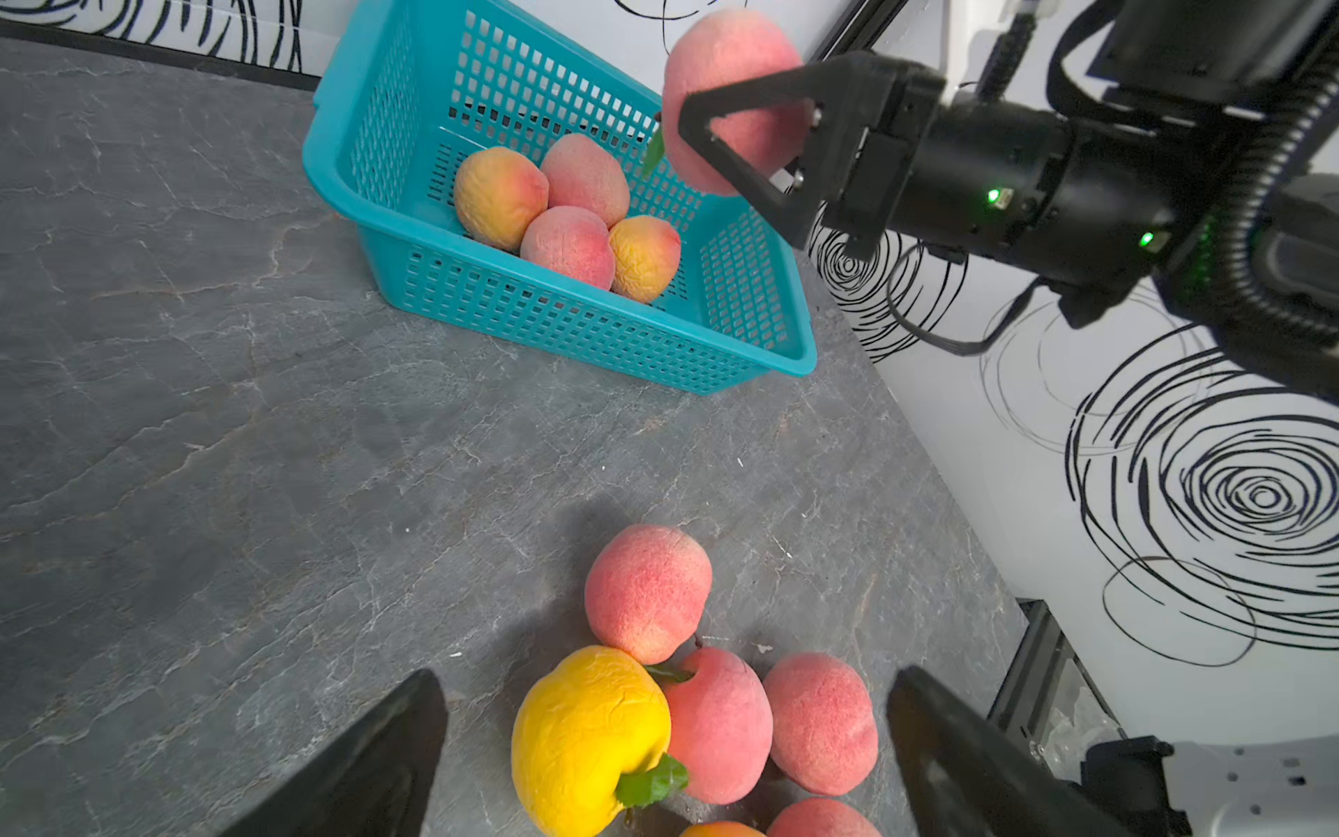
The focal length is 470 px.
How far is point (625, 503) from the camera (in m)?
0.360
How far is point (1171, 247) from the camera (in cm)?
18.3
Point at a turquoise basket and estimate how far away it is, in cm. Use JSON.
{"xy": [448, 77], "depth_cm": 39.1}
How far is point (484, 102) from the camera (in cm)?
41.0
